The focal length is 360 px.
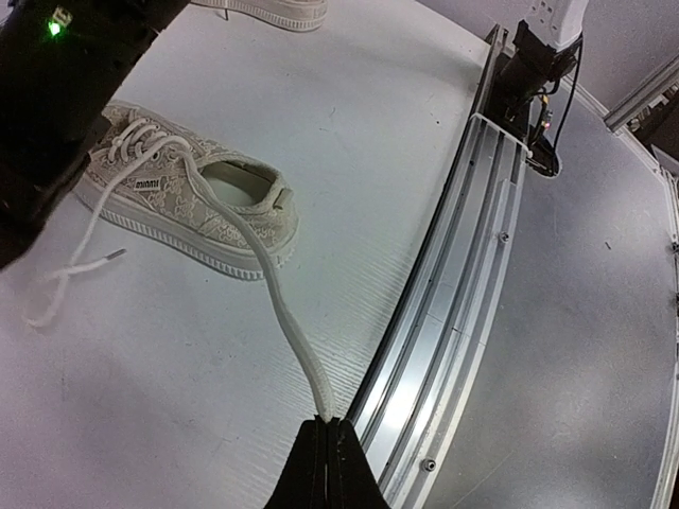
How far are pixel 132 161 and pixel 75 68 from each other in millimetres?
175

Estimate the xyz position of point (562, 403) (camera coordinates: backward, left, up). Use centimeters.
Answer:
(-31.0, -25.1, -16.8)

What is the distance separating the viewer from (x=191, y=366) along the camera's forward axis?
257 mm

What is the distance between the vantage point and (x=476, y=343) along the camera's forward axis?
31.1 centimetres

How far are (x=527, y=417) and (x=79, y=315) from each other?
0.421 metres

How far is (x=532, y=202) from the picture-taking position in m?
0.401

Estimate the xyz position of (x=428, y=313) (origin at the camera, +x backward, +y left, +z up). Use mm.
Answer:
(-312, -87, -58)

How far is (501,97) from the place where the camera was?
1.502ft

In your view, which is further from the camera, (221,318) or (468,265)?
(468,265)

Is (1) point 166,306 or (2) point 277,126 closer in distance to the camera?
(1) point 166,306

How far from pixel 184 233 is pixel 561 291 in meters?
0.401

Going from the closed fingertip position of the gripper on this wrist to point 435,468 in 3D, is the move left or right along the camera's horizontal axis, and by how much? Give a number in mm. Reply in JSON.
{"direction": "right", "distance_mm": 86}

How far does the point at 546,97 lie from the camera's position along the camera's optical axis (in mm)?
452

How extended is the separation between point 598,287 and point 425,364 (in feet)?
0.950

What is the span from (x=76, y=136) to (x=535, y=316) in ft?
1.335

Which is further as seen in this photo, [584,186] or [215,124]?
[584,186]

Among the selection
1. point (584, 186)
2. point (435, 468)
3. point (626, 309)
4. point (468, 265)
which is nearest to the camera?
point (435, 468)

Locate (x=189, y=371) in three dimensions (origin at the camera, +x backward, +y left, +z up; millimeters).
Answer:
(-255, 109, -96)

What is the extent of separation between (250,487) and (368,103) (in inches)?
16.14

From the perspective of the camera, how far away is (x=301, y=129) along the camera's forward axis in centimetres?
36.5

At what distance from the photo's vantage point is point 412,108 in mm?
421

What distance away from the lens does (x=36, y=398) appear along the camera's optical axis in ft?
0.686

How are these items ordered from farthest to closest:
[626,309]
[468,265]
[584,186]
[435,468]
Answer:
[584,186], [626,309], [468,265], [435,468]

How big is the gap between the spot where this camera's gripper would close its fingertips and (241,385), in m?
0.190

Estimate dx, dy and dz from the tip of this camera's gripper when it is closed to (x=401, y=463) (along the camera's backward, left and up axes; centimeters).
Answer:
(-16.0, -5.7, -12.3)

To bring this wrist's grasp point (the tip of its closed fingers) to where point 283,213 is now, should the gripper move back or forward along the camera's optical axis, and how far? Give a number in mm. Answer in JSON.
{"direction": "forward", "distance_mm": 147}

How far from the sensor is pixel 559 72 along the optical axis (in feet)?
1.226
